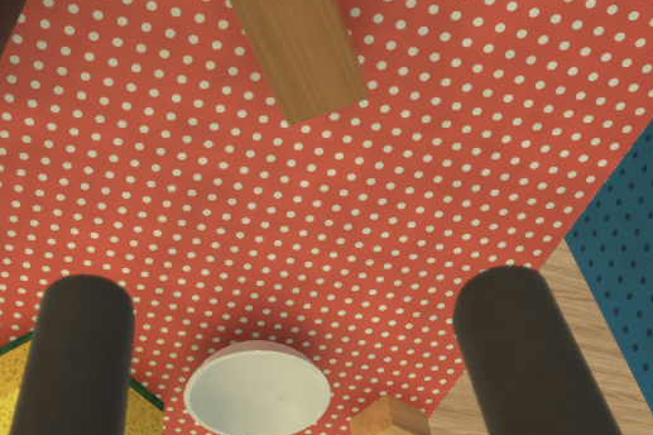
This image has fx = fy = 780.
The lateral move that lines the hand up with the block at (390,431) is 9 cm to the right.
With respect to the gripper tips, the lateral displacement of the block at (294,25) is 2 cm to the right.
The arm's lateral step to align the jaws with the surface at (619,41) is 15 cm to the right.
